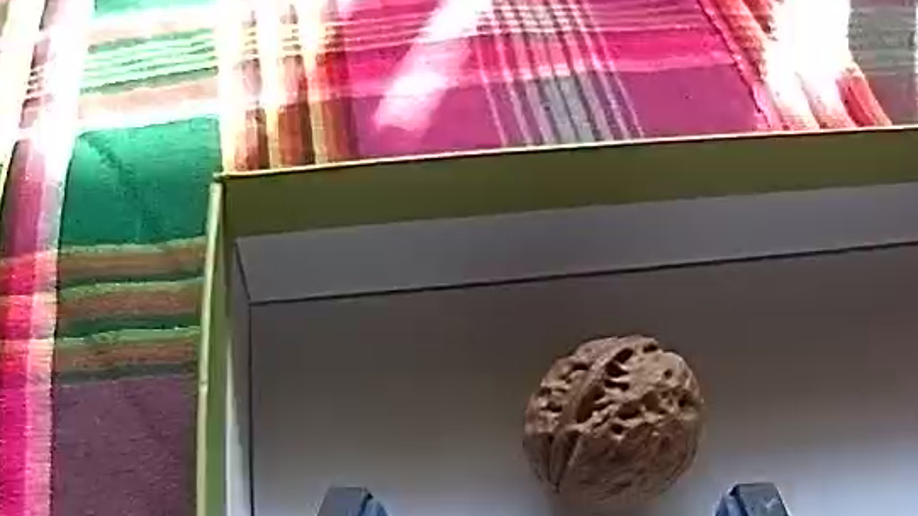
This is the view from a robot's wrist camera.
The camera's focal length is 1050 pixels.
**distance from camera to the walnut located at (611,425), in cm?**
It's 16.0 cm away.

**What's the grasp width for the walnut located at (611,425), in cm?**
The walnut located at (611,425): about 2.8 cm.

